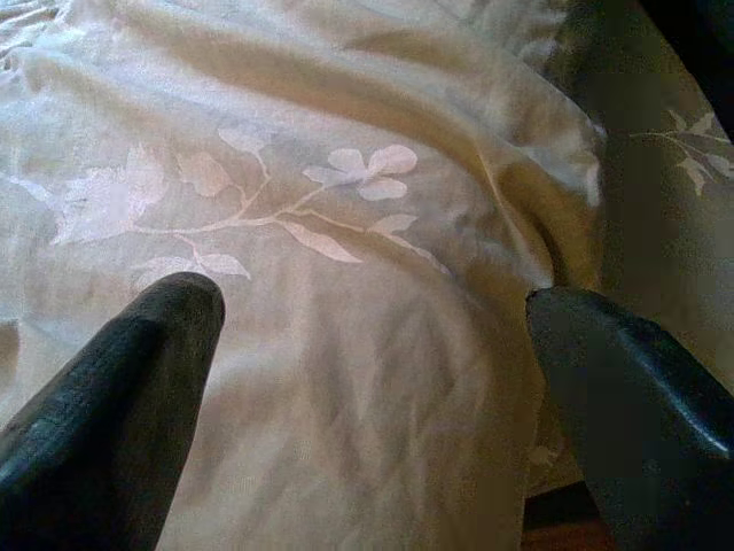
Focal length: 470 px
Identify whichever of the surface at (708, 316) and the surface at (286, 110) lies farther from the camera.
The surface at (708, 316) is further.
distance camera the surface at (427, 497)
About 5.9 inches from the camera.
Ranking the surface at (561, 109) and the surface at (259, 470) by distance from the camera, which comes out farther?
The surface at (561, 109).
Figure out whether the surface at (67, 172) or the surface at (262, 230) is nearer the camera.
It looks like the surface at (262, 230) is nearer.
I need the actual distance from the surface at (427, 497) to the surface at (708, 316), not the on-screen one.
Roughly 11.0 inches in a straight line.
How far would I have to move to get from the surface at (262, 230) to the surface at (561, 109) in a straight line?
About 5.7 inches.
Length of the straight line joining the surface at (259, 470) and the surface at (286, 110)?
It's about 6.1 inches.
